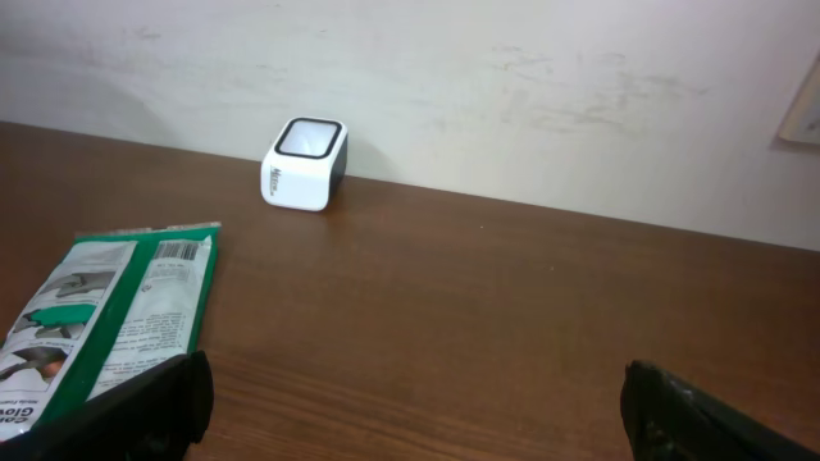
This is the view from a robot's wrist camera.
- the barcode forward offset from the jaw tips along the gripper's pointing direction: 286 millimetres
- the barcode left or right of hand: Left
